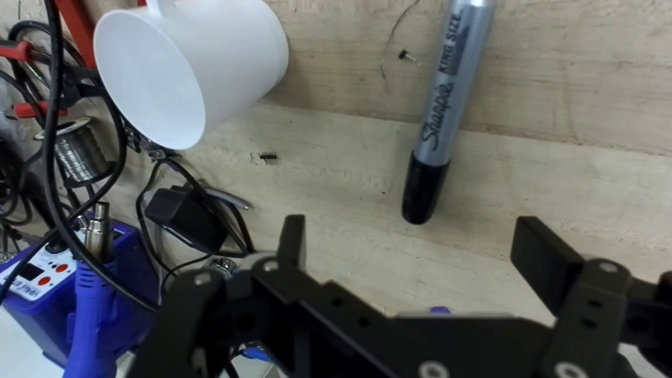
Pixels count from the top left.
<question>Distance from the light-wood table at (567, 173) to the marker at (445, 100)?
A. 8.2 centimetres
B. 17.5 centimetres</question>
<answer>A</answer>
<question>Is the marker at (445, 100) less than 10 centimetres away from where the picture was taken?
A. Yes
B. No</question>
<answer>B</answer>
<question>dist the spot at (139, 84) to the spot at (318, 140)?
A. 89.9 centimetres
B. 46.0 centimetres
C. 12.0 centimetres
D. 23.5 centimetres</question>
<answer>C</answer>
<question>In this image, is the spot at (43, 167) over 10 centimetres away from the camera?
A. Yes
B. No</question>
<answer>A</answer>
<question>Tell me the distance from the viewpoint to the light-wood table at (567, 173).
A. 10.9 centimetres
B. 21.5 centimetres
C. 5.6 centimetres
D. 2.8 centimetres</question>
<answer>B</answer>
<question>Range to the spot at (545, 35)?
A. 32.0 centimetres
B. 18.3 centimetres</question>
<answer>B</answer>
<question>Estimate the camera's range to the spot at (318, 140).
A. 8.2 centimetres
B. 15.1 centimetres
C. 4.4 centimetres
D. 28.0 centimetres</question>
<answer>D</answer>
<question>Depth estimate for the spot at (190, 84), please.
A. 18.5 centimetres
B. 11.4 centimetres</question>
<answer>A</answer>
